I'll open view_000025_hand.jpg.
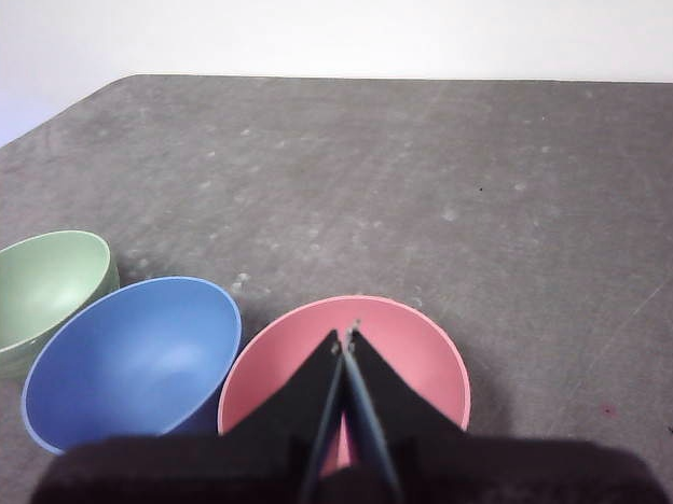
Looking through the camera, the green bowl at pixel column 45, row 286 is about 47.8cm away.
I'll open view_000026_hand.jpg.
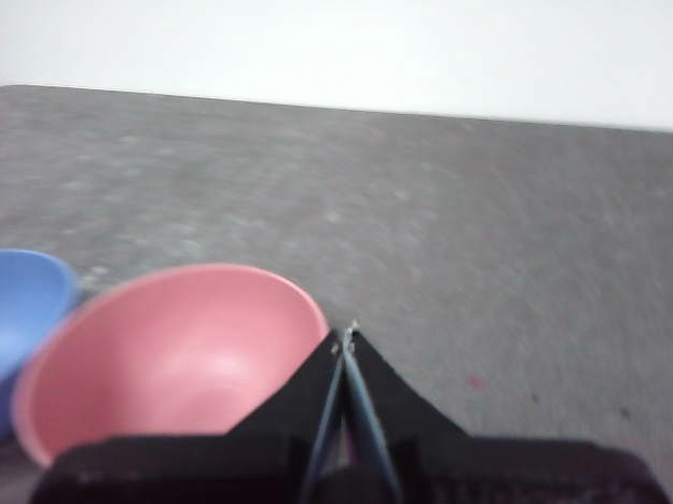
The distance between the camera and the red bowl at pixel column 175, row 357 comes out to 31.7cm.
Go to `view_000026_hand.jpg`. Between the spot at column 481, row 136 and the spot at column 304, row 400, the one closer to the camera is the spot at column 304, row 400.
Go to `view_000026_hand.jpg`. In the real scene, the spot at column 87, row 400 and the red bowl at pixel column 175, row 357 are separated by 5.8cm, point to point.
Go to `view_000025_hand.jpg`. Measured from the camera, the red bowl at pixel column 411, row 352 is 33.8cm away.
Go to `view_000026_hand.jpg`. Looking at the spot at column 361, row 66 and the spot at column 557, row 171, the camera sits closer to the spot at column 557, row 171.
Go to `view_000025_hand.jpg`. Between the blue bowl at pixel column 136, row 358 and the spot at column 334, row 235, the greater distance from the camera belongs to the spot at column 334, row 235.
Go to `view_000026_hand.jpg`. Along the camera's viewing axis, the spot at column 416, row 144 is 65.7cm out.
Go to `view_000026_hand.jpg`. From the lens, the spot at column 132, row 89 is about 87.7cm away.
